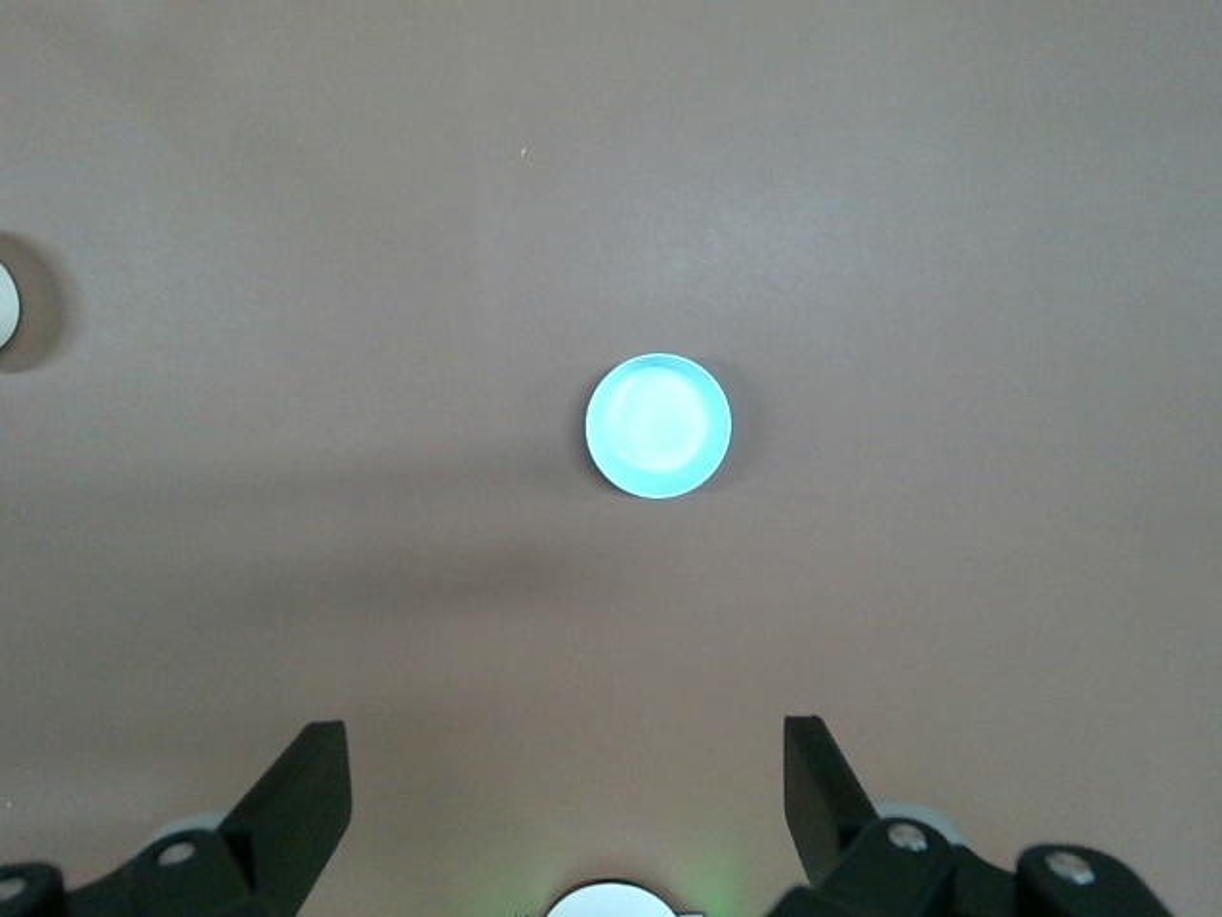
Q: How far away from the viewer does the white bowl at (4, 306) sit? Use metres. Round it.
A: 0.61 metres.
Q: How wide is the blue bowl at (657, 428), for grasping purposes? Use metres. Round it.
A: 0.12 metres.
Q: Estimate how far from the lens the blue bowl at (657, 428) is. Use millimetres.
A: 636 millimetres.
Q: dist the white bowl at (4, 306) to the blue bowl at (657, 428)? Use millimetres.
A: 559 millimetres.
